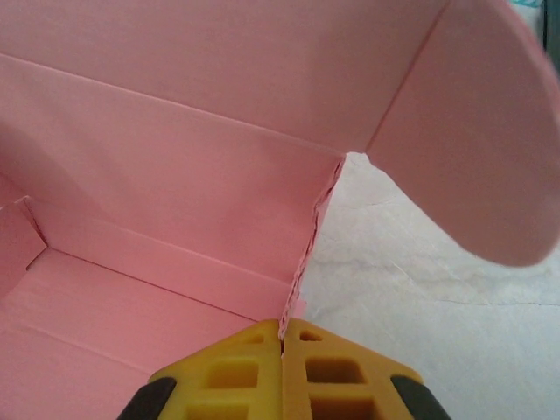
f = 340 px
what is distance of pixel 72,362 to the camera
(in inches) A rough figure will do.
Around 7in.
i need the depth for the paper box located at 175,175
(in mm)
Around 116mm.
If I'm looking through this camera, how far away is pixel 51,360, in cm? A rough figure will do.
Around 17cm.
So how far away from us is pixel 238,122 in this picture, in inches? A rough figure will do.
Around 4in.
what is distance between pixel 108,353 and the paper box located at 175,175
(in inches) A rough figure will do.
Around 4in.
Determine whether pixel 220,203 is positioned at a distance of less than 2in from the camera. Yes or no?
No.
